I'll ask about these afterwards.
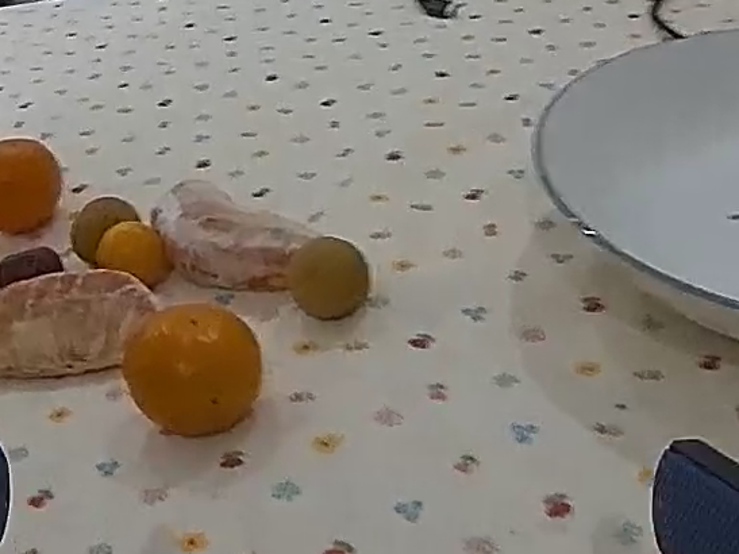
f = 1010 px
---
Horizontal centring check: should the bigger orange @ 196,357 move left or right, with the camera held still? Right
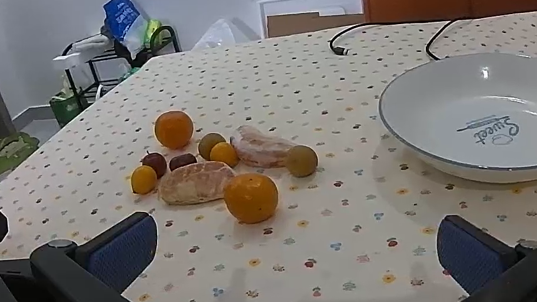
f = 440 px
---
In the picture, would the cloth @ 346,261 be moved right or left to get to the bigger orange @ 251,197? Left
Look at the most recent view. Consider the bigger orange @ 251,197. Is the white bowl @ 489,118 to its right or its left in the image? Right
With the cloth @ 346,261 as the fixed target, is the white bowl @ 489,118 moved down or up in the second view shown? Down
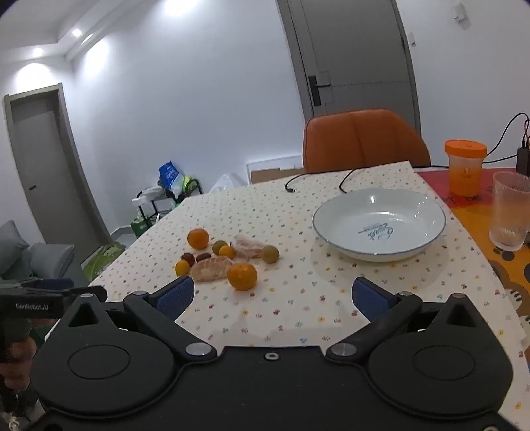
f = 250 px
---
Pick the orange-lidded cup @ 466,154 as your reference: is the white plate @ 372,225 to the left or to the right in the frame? Left
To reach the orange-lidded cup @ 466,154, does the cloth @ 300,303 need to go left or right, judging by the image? Right
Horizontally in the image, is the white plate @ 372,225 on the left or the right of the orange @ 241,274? Right
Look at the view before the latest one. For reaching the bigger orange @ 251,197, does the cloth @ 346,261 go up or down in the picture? Up
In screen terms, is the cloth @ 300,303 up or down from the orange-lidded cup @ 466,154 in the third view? Down
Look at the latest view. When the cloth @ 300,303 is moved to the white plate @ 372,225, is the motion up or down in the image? Up
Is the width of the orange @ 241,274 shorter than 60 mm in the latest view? Yes
